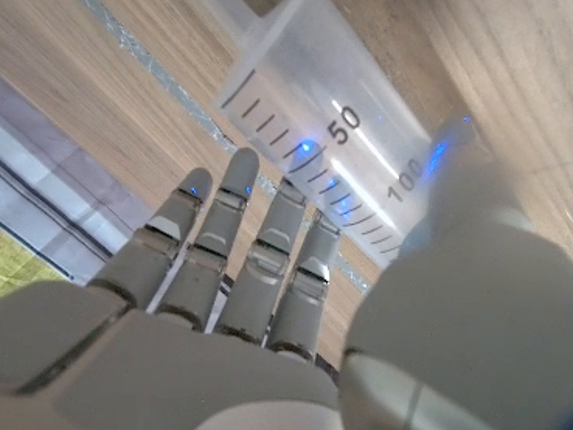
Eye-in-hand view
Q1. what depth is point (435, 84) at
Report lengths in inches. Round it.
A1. Close to 7 in.

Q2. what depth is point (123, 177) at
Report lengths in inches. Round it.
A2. Close to 18 in.

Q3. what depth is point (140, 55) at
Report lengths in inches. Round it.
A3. Close to 11 in.

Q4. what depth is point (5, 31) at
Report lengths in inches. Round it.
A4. Close to 14 in.

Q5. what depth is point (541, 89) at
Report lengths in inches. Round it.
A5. Close to 6 in.

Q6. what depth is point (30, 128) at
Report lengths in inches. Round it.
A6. Close to 17 in.

